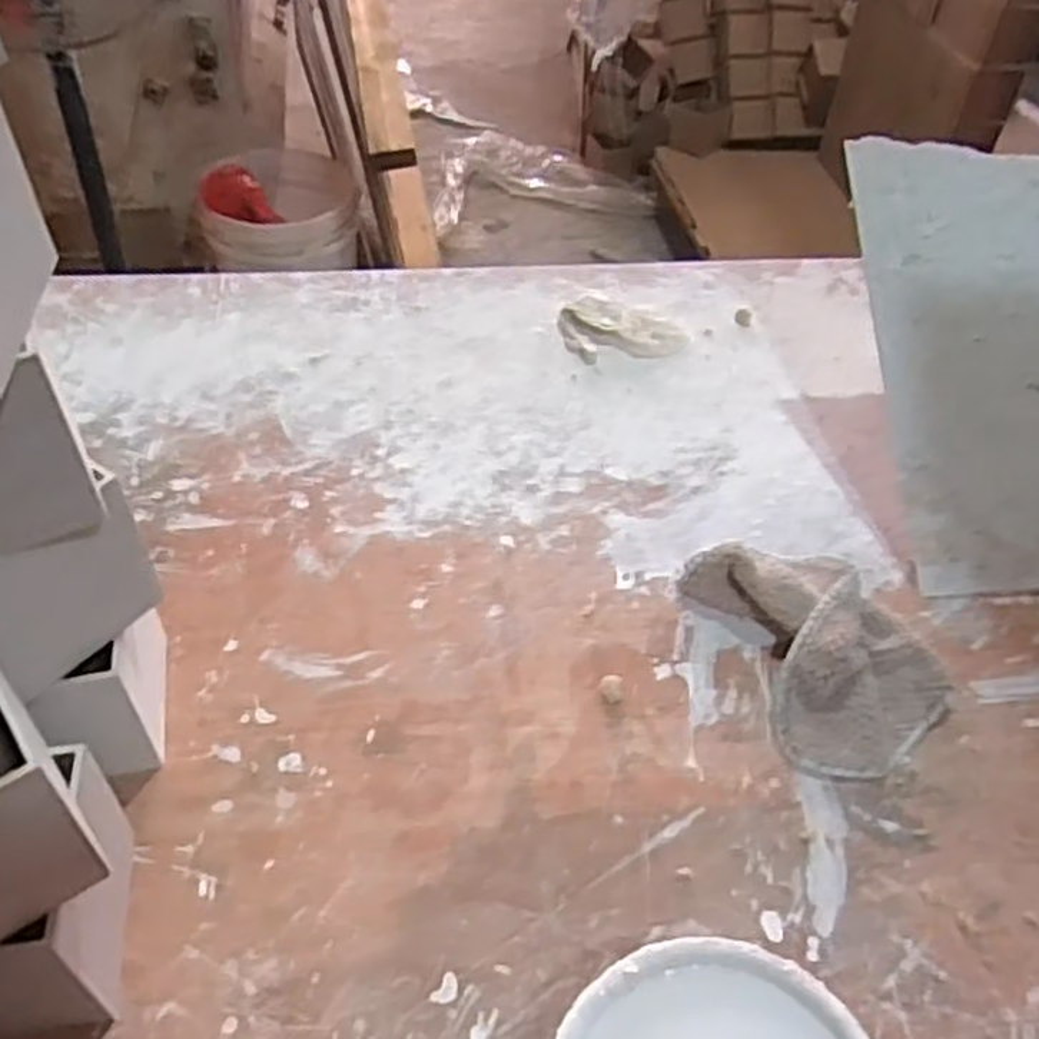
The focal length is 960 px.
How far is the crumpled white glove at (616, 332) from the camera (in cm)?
100.5
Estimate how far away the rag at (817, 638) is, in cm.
73.0
